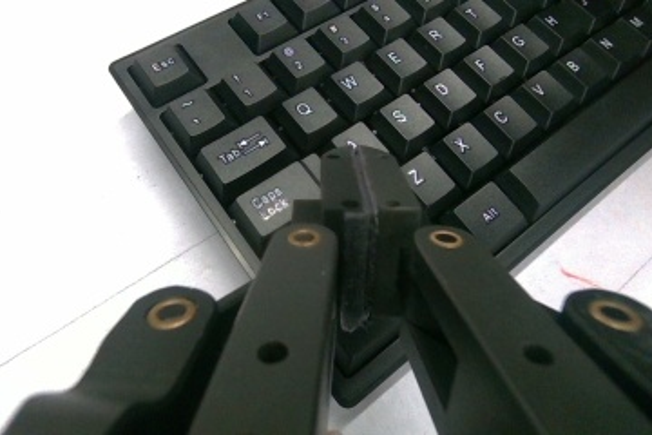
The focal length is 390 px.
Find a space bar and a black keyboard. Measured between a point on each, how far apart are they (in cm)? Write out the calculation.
Space bar: pixel (558, 164), depth ≈ 12.1 cm
Black keyboard: pixel (517, 95), depth ≈ 13.2 cm
Difference in the image plane ≈ 2.6 cm
Depth difference = 13.2 - 12.1 = 1.1 cm
Distance = √(difference in the image plane² + depth difference²) = √(2.6² + 1.1²) = 2.8 cm
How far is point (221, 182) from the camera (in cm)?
10.9
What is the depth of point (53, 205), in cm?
12.3
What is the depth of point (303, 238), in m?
0.077
